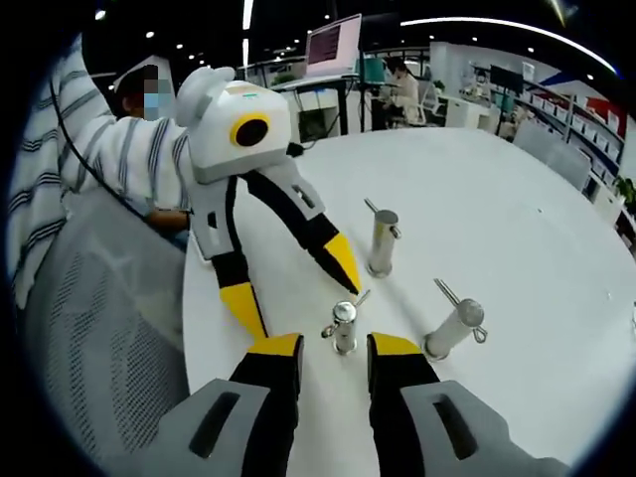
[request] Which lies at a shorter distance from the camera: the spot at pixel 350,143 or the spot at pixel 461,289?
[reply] The spot at pixel 461,289 is nearer the lens.
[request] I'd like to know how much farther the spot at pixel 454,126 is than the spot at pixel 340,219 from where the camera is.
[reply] 215.3 centimetres farther.
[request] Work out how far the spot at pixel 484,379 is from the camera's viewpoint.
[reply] Its depth is about 10.8 centimetres.
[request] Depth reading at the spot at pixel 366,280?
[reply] Roughly 19.5 centimetres.
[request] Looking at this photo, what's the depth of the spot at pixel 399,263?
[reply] The camera is 20.5 centimetres from the spot at pixel 399,263.
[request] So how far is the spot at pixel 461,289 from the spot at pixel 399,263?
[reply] It comes to 7.0 centimetres.
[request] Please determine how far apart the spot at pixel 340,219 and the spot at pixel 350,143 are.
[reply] roughly 29.9 centimetres
